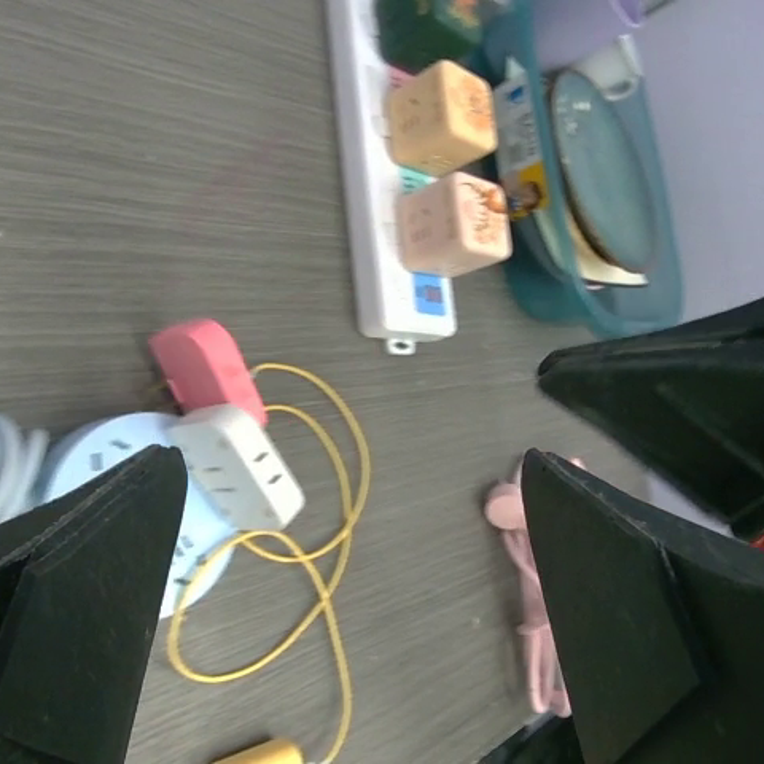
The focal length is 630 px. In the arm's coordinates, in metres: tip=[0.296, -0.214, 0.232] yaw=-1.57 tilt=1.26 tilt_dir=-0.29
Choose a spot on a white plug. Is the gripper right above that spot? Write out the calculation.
White plug: pixel (234, 462)
Spot straight below the gripper: (59, 512)
Offset right in the picture ≈ 0.048 m
Offset up in the picture ≈ 0.020 m
Picture right, in the arm's axes = (cos(yaw), sin(yaw)) = (cos(-1.57), sin(-1.57)) = (0.001, -1.000)
Picture up, in the arm's axes = (-sin(yaw), cos(yaw)) = (1.000, 0.001)
Move = offset right * picture right + offset up * picture up = 0.048 * (0.001, -1.000) + 0.020 * (1.000, 0.001) = (0.020, -0.048) m
New position = tip + move = (0.296, -0.214) + (0.020, -0.048) = (0.316, -0.262) m
Distance to move = sqrt(0.020^2 + (-0.048)^2) = 0.052 m
Lined up (within 0.02 m)? 0.052 >= 0.02, so no
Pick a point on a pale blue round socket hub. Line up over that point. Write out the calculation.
Pale blue round socket hub: pixel (97, 446)
Spot straight below the gripper: (59, 512)
Offset right in the picture ≈ 0.003 m
Offset up in the picture ≈ 0.028 m
Picture right, in the arm's axes = (cos(yaw), sin(yaw)) = (cos(-1.57), sin(-1.57)) = (0.001, -1.000)
Picture up, in the arm's axes = (-sin(yaw), cos(yaw)) = (1.000, 0.001)
Move = offset right * picture right + offset up * picture up = 0.003 * (0.001, -1.000) + 0.028 * (1.000, 0.001) = (0.028, -0.003) m
New position = tip + move = (0.296, -0.214) + (0.028, -0.003) = (0.324, -0.217) m
Distance to move = sqrt(0.028^2 + (-0.003)^2) = 0.028 m
Lined up before the move (within 0.02 m)? 0.028 >= 0.02, so no
